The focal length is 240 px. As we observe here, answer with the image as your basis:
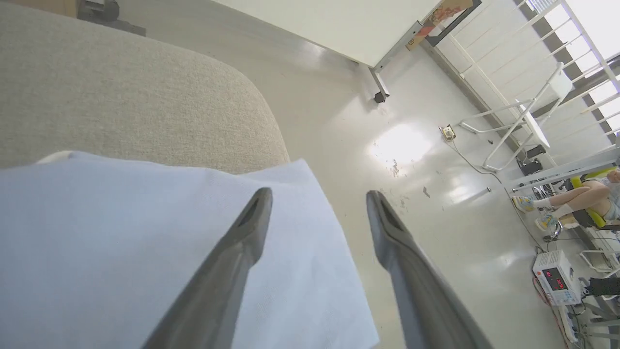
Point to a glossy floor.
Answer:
(411, 160)

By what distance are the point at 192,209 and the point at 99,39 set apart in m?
0.202

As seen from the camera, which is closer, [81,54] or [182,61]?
[81,54]

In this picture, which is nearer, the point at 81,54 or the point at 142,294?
the point at 142,294

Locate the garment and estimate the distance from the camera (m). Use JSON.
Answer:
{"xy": [120, 242], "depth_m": 0.152}

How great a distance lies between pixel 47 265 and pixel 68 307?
26 mm

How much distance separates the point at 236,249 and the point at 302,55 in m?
1.245

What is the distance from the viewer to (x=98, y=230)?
148 mm

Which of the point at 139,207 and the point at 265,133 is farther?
the point at 265,133

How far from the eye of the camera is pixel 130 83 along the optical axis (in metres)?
0.218

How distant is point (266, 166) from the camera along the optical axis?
277 mm

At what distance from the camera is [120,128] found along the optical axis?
191 millimetres

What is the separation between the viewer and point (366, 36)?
1.083 m

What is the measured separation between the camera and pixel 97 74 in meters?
0.203

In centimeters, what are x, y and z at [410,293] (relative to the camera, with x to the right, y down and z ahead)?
(2.8, 3.3, 6.6)

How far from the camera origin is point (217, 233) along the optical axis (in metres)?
0.185

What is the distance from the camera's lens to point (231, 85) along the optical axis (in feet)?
1.035

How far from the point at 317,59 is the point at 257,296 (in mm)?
1252

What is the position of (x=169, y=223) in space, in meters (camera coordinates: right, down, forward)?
(-0.103, 0.036, 0.172)
